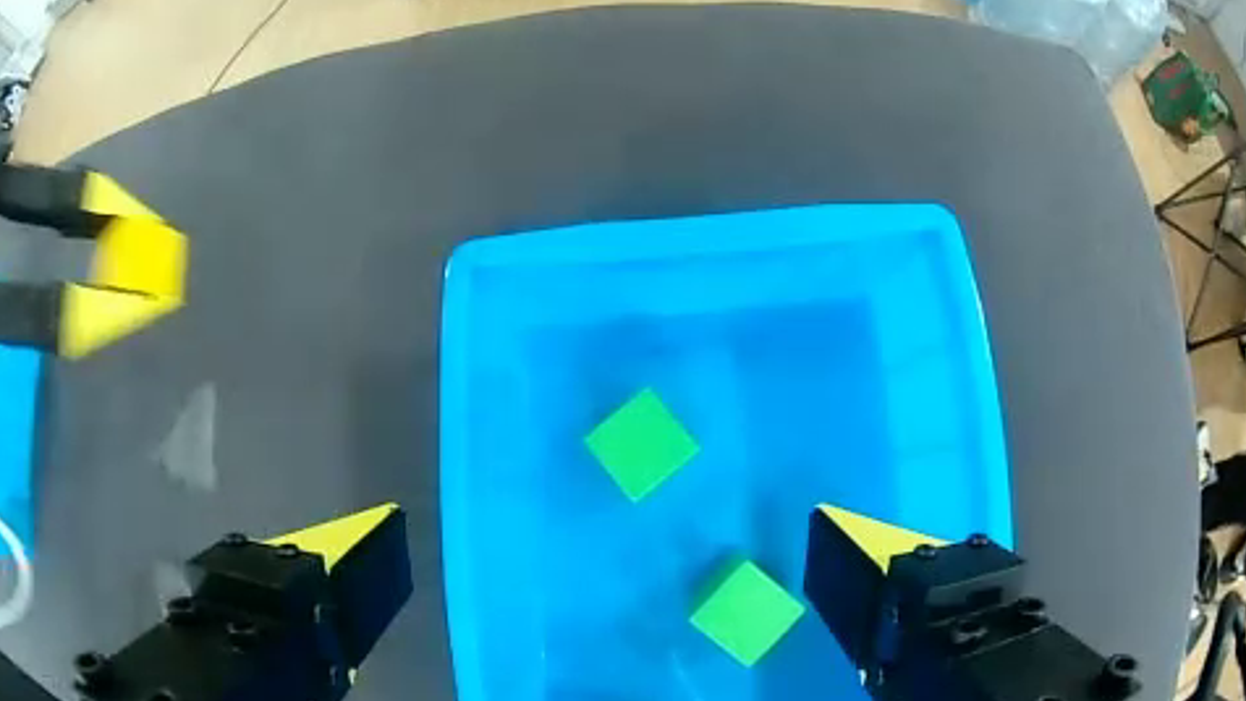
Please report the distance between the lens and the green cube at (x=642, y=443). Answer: approximately 183 millimetres
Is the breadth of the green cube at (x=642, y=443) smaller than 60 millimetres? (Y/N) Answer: Y
